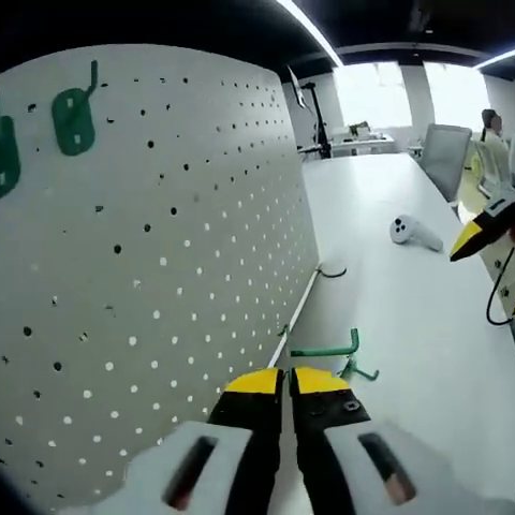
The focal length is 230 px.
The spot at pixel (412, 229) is 3.7 cm above the table.
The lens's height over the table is 25.9 cm.
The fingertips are 15.4 cm off the table.
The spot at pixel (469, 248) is 14.3 cm above the table.
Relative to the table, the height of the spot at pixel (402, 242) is 0.0 cm.
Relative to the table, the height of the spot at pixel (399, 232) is 2.7 cm.
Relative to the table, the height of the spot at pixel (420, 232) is 3.5 cm.
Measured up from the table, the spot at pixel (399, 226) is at 3.6 cm.
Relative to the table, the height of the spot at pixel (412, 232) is 3.2 cm.
